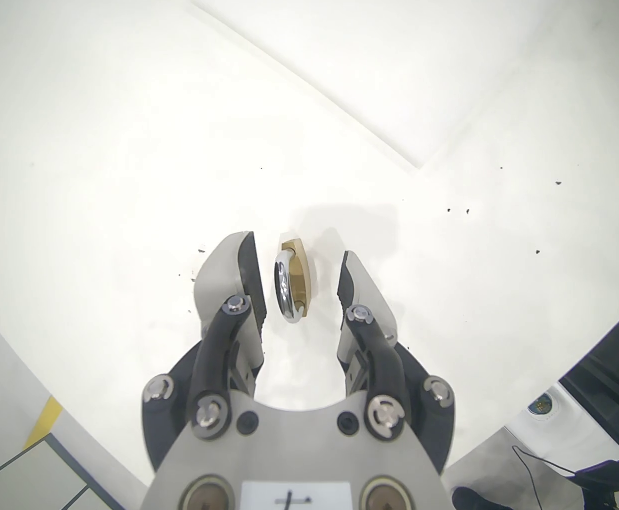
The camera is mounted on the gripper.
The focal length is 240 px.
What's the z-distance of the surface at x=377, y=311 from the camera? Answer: Somewhere near 9.3 centimeters.
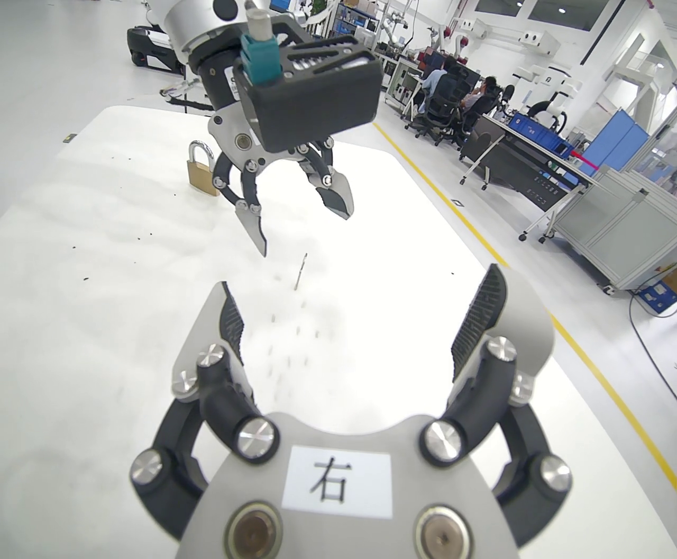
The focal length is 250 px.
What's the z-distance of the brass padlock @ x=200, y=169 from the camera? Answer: Somewhere near 31.4 centimeters.
